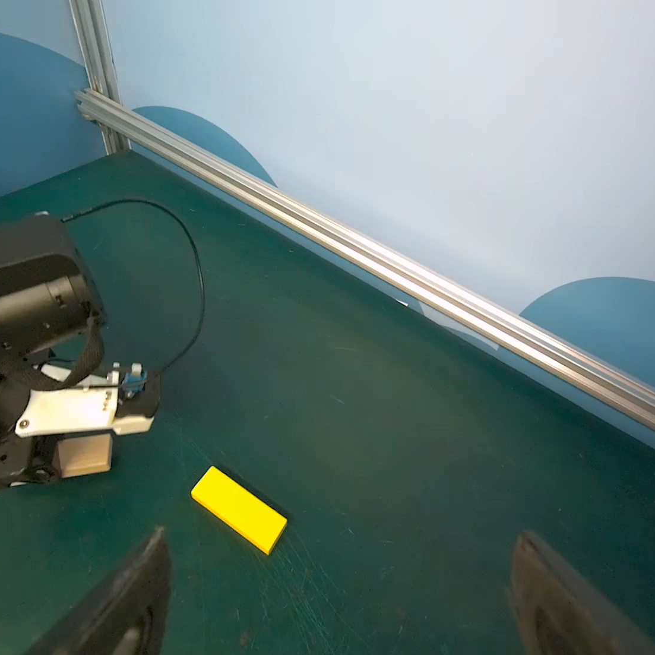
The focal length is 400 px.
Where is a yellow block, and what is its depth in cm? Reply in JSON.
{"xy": [218, 491], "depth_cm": 39.4}
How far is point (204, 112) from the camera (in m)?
0.65
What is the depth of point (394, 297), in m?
0.64
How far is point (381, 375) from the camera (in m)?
0.54
